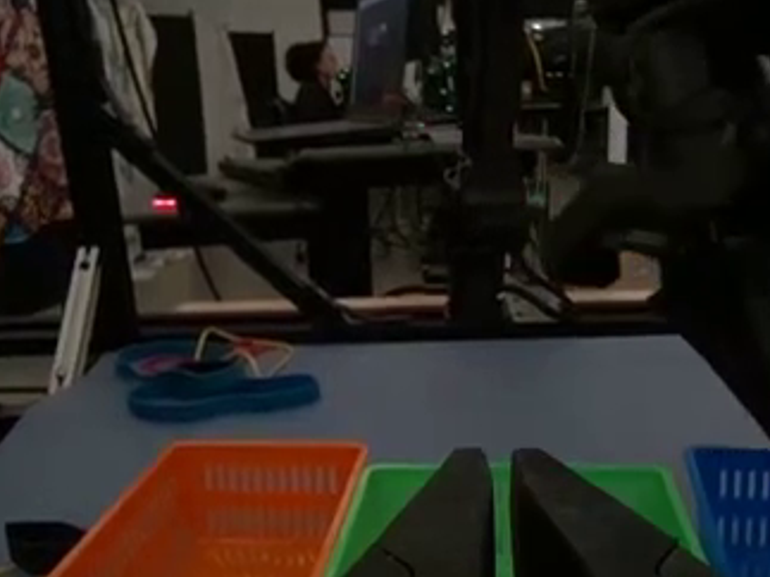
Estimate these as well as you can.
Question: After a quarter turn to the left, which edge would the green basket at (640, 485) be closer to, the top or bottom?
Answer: Top

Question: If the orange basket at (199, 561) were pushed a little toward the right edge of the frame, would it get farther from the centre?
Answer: No

